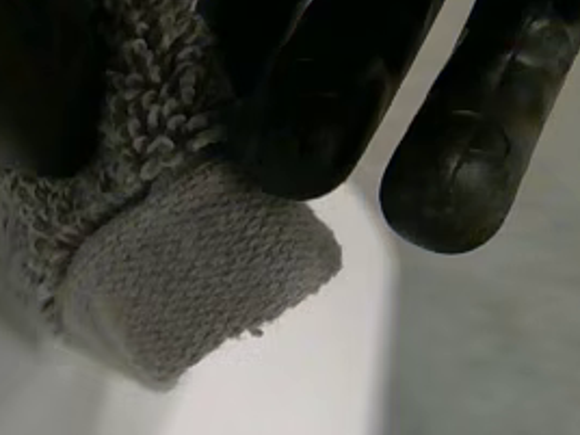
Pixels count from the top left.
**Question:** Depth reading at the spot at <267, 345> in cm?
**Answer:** 34.7 centimeters

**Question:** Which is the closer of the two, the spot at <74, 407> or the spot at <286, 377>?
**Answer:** The spot at <74, 407>

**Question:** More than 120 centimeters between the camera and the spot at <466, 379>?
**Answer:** No

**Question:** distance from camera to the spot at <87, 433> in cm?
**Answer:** 22.7 centimeters

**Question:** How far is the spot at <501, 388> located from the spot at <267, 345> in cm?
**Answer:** 34.4 centimeters

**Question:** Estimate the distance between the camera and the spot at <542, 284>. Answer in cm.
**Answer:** 60.9 centimeters

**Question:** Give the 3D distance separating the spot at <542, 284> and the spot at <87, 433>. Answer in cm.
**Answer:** 44.5 centimeters

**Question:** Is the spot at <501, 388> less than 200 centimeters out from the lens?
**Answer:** Yes

